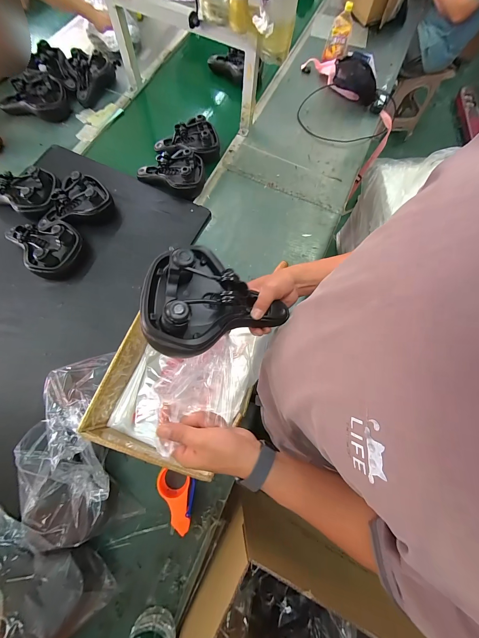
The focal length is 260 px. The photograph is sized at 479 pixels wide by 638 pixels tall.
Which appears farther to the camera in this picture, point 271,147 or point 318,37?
point 318,37

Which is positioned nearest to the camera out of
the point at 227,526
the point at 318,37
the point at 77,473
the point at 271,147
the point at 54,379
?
the point at 77,473

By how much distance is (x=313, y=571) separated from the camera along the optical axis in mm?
533

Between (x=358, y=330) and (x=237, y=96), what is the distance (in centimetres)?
147.6

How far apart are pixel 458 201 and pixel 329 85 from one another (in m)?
1.335

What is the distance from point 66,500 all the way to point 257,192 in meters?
1.112

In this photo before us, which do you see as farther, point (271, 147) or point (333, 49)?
point (333, 49)

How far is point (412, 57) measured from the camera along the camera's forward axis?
5.020ft

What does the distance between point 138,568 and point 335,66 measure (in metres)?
1.914

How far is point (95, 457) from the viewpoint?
565mm

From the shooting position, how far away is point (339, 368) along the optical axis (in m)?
0.253

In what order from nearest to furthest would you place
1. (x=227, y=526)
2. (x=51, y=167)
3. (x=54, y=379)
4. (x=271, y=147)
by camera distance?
(x=54, y=379) → (x=227, y=526) → (x=51, y=167) → (x=271, y=147)

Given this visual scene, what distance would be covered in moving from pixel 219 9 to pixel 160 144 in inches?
17.03

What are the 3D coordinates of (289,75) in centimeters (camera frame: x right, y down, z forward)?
(23.5, -114.3, 121.0)

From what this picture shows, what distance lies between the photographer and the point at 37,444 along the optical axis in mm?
599

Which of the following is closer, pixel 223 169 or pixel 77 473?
pixel 77 473

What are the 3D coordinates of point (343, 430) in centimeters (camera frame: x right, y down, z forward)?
(9.3, 10.0, 23.0)

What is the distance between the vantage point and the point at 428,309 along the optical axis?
182 millimetres

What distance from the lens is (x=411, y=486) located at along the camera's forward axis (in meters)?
0.174

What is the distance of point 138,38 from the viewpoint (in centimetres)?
125.3

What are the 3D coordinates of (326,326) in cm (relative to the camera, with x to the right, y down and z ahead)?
(9.9, 0.9, 29.3)

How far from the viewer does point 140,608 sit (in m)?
0.613

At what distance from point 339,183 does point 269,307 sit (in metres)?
0.851
